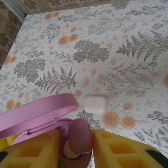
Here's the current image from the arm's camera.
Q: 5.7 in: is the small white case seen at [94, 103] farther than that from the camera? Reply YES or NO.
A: YES
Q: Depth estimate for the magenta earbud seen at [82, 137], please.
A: Roughly 3.2 in.
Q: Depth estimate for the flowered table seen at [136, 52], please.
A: Around 15.1 in.
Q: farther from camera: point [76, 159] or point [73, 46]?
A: I'd go with point [73, 46].
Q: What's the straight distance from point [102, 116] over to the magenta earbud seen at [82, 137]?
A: It's about 11.0 in.
